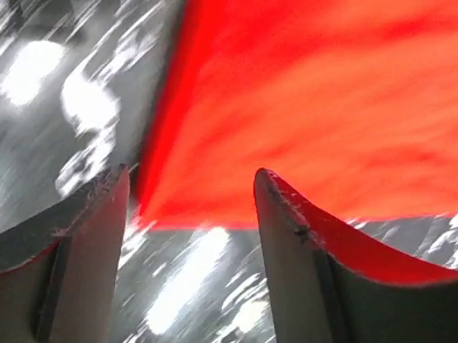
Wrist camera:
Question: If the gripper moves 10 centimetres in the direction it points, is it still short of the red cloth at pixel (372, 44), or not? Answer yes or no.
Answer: no

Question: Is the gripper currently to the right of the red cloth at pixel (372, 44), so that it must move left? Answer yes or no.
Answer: no

